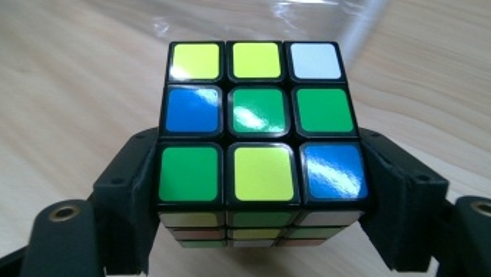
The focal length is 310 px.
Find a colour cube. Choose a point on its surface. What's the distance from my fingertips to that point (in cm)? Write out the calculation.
Where the fingertips would meet: at (251, 142), depth: about 11.2 cm
Colour cube: at (262, 181), depth: about 7.4 cm
Ahead = object depth - fingertip depth = 7.4 - 11.2 = -3.8 cm
Right of the fingertips: about 0.0 cm
Down from the fingertips: about 0.7 cm
Straight-line distance = sqrt(ahead^2 + right^2 + down^2) = sqrt((-3.8)^2 + 0.0^2 + 0.7^2) = 3.9 cm
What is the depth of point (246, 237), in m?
0.095
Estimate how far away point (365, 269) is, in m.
0.142
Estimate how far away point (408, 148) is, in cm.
17.2
